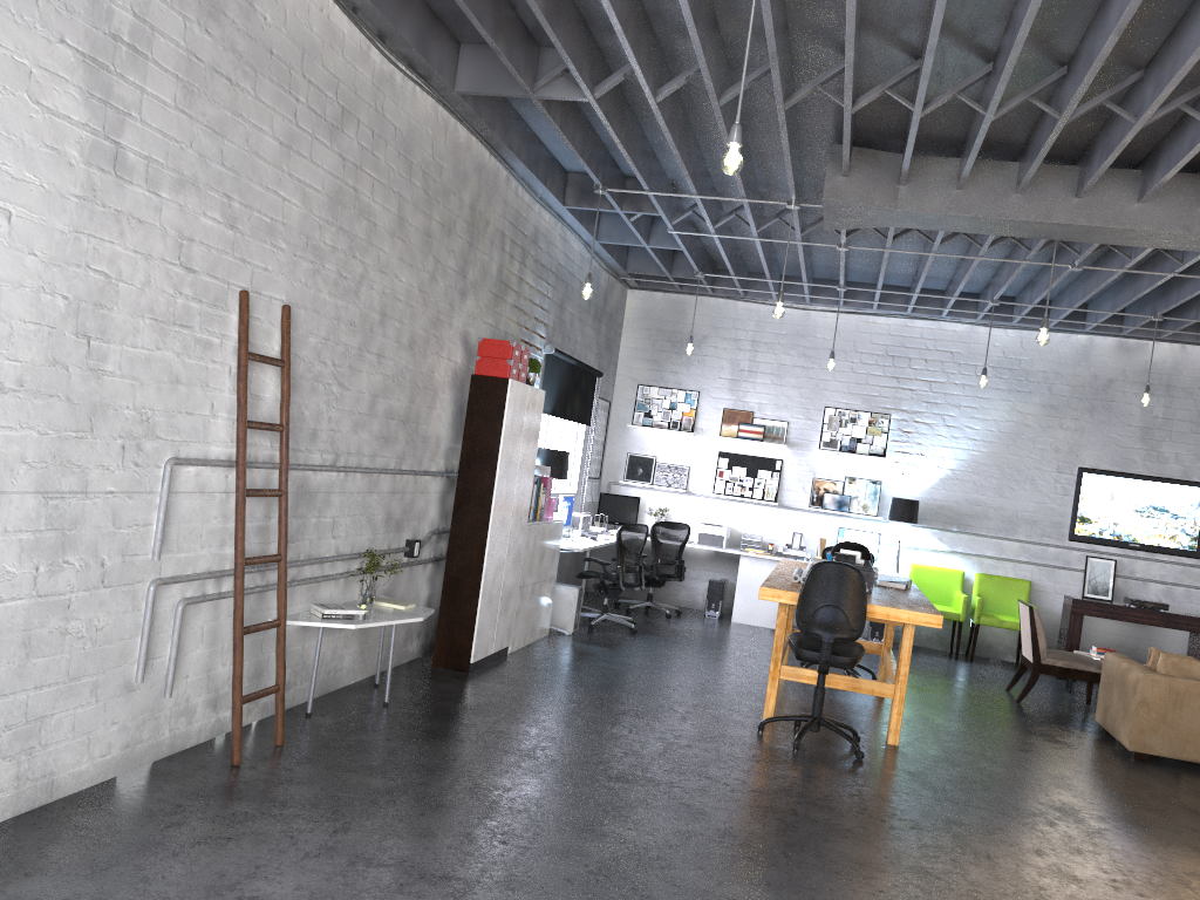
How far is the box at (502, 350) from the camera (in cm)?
726.7
